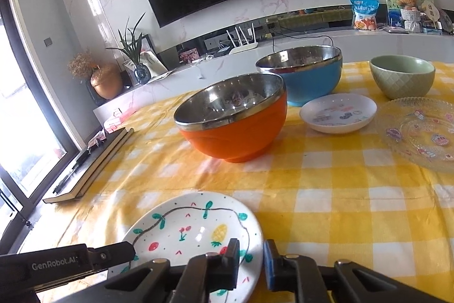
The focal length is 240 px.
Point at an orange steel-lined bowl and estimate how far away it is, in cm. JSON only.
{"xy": [233, 119], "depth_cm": 19.6}
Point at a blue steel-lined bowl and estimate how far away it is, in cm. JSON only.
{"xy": [303, 71], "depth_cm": 25.8}
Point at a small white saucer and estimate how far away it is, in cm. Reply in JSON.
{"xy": [338, 113], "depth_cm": 27.0}
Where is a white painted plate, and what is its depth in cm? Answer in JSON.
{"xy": [191, 228], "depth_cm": 18.7}
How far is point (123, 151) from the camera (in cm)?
40.4
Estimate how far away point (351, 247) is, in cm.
15.0
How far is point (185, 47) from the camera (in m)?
1.618
